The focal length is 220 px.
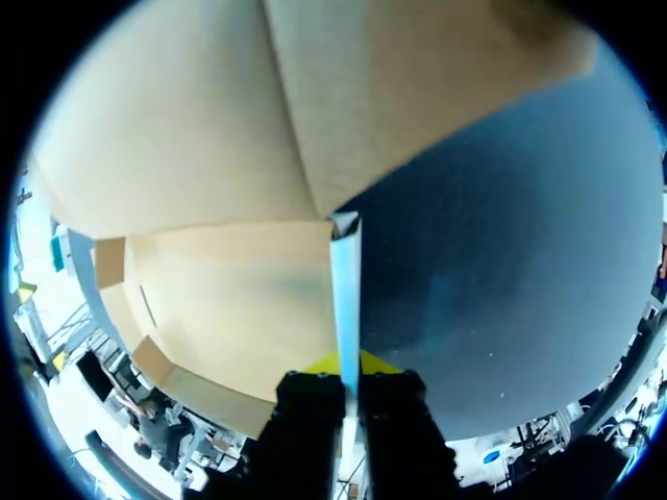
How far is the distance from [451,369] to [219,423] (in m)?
0.180

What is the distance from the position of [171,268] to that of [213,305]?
43 mm

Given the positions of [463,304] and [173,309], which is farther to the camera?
[173,309]

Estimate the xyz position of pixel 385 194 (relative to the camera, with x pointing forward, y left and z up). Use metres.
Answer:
(0.093, -0.016, 0.033)

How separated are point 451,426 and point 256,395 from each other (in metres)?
0.182

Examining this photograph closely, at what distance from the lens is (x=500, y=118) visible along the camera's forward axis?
70mm

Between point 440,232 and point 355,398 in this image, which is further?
point 440,232

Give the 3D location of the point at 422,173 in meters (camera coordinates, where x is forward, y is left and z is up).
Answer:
(0.088, -0.033, 0.042)

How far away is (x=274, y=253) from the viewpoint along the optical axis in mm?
99

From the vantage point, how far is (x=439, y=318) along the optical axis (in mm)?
111

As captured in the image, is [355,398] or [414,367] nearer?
[355,398]

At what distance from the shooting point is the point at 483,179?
0.083 m

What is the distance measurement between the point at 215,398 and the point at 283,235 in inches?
6.30

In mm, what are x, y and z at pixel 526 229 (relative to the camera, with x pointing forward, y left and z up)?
(87, -95, 20)

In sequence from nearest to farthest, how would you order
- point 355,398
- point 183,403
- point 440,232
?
point 355,398 < point 440,232 < point 183,403

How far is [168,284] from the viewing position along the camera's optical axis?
4.69 inches

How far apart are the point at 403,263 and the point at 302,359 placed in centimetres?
7.9

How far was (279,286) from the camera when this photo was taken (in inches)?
4.10

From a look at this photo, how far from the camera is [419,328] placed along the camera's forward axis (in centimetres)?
11.5

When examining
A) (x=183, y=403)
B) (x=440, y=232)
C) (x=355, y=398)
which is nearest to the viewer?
(x=355, y=398)

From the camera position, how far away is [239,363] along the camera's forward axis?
0.131 meters

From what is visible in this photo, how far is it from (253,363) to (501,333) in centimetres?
16.5

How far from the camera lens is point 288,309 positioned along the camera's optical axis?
0.108 m
